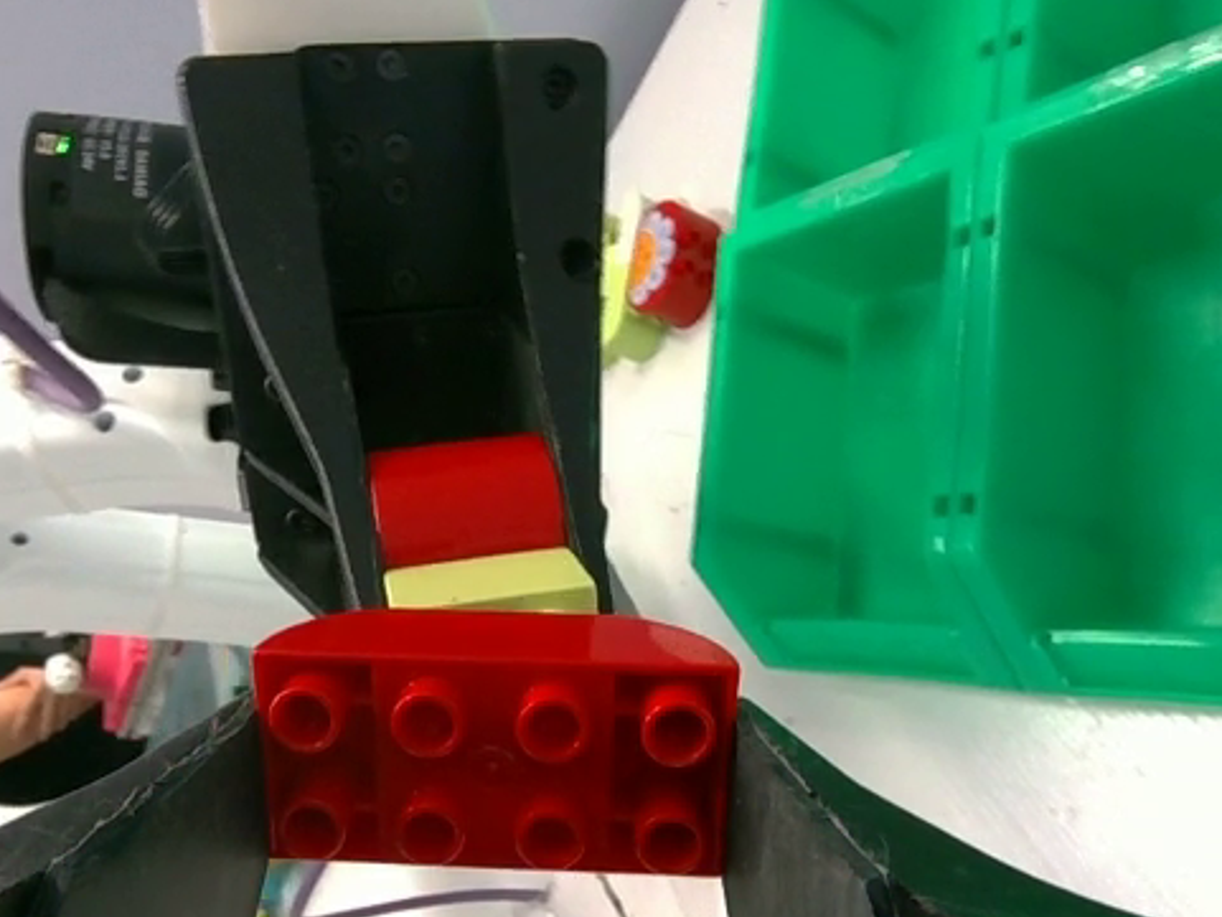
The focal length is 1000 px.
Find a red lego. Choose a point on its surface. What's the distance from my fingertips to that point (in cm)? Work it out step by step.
Where the fingertips would meet: pixel (497, 712), depth ≈ 14.9 cm
Red lego: pixel (504, 740), depth ≈ 13.0 cm
Ahead = object depth - fingertip depth = 13.0 - 14.9 = -1.9 cm
Right of the fingertips ≈ 0.2 cm
Down from the fingertips ≈ 0.1 cm
Straight-line distance = sqrt(ahead^2 + right^2 + down^2) = sqrt((-1.9)^2 + 0.2^2 + 0.1^2) = 1.9 cm
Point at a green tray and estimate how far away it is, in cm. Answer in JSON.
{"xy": [1017, 417], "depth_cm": 31.2}
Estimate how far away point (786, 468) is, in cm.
42.6
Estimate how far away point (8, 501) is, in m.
0.368
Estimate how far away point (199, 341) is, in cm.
30.4
